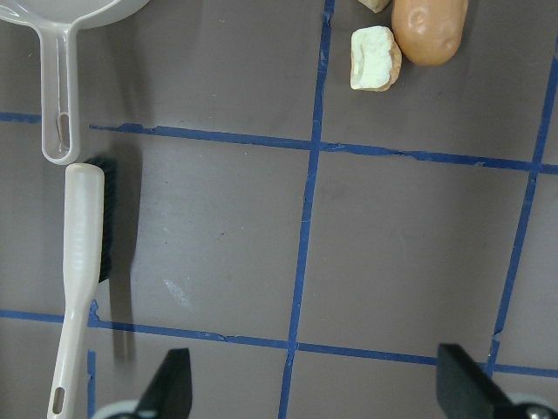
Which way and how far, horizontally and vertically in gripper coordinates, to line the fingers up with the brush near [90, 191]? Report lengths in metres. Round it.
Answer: 0.20 metres left; 0.05 metres up
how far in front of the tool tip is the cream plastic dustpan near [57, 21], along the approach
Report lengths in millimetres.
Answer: 238 millimetres
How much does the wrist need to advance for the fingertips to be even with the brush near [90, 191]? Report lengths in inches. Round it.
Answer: 10 inches
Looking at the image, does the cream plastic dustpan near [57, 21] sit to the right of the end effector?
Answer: Nope
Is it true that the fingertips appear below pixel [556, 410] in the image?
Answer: Nope
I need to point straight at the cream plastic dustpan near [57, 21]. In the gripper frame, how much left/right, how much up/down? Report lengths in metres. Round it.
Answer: 0.22 metres left; 0.21 metres up
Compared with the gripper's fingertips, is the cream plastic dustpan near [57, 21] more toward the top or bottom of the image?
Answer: Top
